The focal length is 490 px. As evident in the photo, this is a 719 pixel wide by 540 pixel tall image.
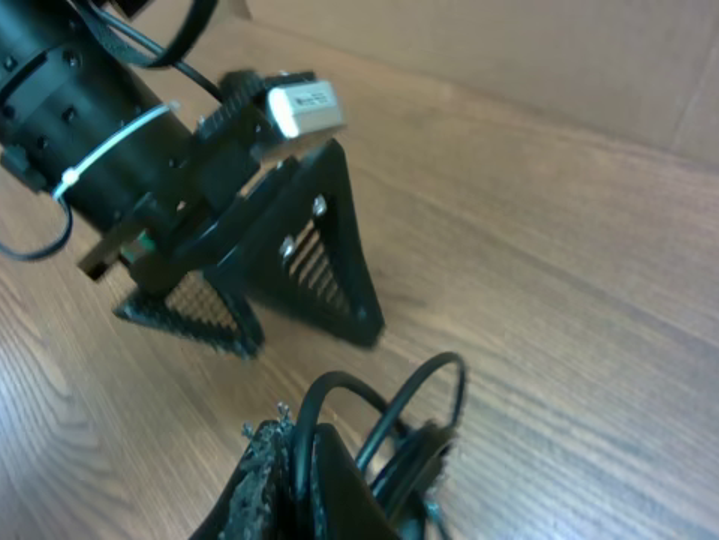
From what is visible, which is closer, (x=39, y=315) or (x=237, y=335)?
(x=237, y=335)

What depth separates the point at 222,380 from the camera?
0.419 m

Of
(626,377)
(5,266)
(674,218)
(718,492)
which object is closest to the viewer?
(718,492)

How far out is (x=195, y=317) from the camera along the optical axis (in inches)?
9.88

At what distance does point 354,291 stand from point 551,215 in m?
0.319

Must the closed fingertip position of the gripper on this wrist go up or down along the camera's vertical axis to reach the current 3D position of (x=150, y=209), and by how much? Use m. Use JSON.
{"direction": "up", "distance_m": 0.053}

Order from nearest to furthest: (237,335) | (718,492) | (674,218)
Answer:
(237,335) → (718,492) → (674,218)

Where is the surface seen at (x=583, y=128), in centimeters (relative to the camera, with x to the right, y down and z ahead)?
(22.1, -14.1, 50.6)

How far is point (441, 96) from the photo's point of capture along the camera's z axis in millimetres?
585

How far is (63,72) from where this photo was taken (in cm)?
15.5

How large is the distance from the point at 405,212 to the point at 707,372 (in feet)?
0.874

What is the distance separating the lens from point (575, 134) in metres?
0.503

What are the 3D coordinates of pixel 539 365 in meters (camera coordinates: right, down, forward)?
(0.132, 0.070, 0.375)

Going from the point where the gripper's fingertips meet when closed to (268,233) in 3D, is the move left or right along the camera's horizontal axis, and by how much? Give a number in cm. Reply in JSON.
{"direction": "left", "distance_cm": 1.9}

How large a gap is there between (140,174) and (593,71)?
17.59 inches

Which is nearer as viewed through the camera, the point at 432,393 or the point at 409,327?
the point at 432,393

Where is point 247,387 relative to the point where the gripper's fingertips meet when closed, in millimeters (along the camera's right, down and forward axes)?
(-86, 66, 316)

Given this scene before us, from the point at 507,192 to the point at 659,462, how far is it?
25.3 cm

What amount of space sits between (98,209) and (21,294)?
19.02 inches

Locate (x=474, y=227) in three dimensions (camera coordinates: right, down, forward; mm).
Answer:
(104, -39, 462)

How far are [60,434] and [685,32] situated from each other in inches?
24.44

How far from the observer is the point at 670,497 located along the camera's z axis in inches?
12.31

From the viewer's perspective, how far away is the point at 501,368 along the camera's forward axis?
0.379 metres

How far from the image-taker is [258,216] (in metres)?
0.151

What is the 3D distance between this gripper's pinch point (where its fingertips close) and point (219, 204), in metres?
0.097

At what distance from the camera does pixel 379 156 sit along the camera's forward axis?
1.790ft

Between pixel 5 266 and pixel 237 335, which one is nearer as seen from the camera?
pixel 237 335
